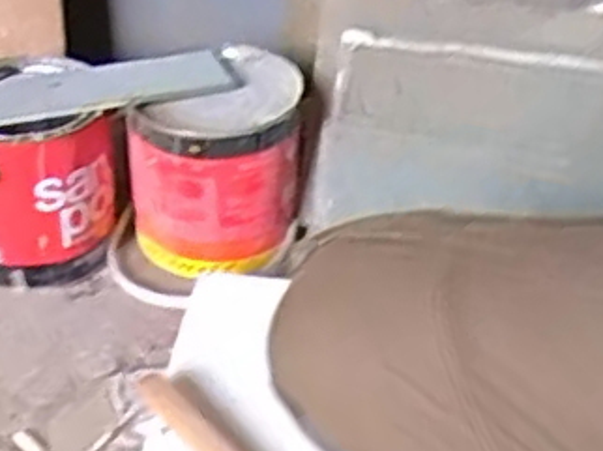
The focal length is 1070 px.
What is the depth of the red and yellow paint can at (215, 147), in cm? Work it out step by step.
Opposite edges: (228, 44), (228, 272)
True span ≈ 21.0 cm
Span in pixels = 272 − 44 = 228 px
Distance = focal length × true span ÷ span in pixels = 1070 × 21.0 ÷ 228 = 98.6 cm
